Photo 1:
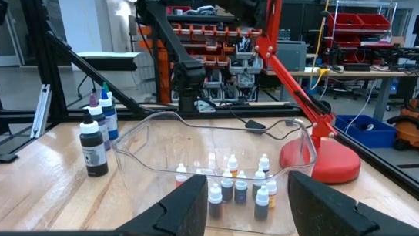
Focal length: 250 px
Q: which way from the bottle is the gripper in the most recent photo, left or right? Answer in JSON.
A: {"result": "right"}
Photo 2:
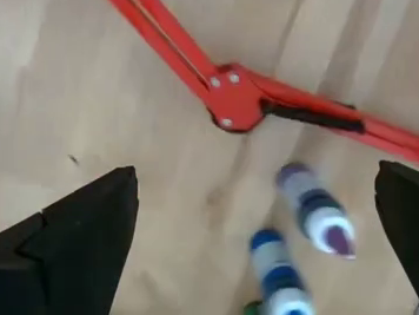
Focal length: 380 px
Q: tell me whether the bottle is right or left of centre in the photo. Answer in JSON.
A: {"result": "right"}
